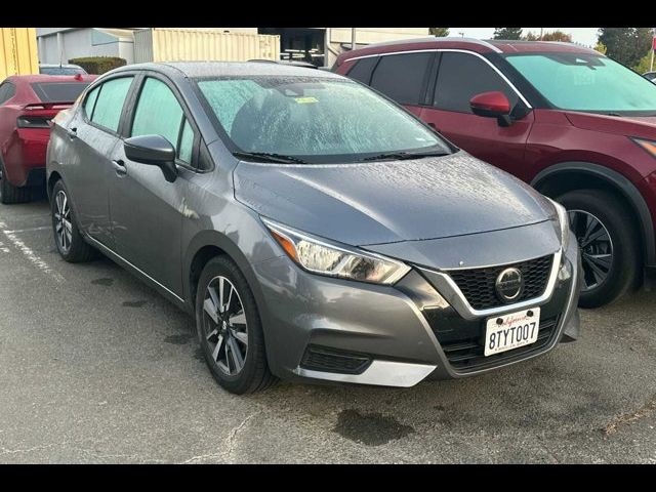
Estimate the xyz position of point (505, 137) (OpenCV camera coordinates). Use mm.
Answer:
(1300, -790, 4930)

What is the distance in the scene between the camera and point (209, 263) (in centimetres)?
330

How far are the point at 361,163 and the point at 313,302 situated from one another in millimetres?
1049

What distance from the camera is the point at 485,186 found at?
11.3 feet

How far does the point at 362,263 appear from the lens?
2779 mm

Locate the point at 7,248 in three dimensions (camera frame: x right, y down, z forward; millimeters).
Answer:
(-2817, 23, 5934)

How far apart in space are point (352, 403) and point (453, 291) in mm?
844

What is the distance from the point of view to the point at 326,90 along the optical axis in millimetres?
4184

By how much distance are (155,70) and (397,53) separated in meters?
2.57

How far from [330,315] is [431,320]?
41 centimetres

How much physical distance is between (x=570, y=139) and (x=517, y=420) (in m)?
2.23

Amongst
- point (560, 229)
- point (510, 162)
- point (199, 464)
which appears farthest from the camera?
point (510, 162)

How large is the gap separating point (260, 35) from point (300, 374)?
28533 millimetres

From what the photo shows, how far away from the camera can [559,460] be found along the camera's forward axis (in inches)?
109

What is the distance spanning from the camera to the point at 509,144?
490cm

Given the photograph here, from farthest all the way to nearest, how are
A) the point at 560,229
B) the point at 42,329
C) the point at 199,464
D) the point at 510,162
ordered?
the point at 510,162 → the point at 42,329 → the point at 560,229 → the point at 199,464

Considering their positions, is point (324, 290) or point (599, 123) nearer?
point (324, 290)

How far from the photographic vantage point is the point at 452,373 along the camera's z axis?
283 centimetres

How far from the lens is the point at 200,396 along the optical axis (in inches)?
130

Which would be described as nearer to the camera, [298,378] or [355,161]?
[298,378]

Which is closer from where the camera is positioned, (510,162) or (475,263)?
(475,263)

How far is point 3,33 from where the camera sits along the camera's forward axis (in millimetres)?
13297

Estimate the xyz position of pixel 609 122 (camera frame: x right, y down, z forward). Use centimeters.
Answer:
(185, -81, 443)
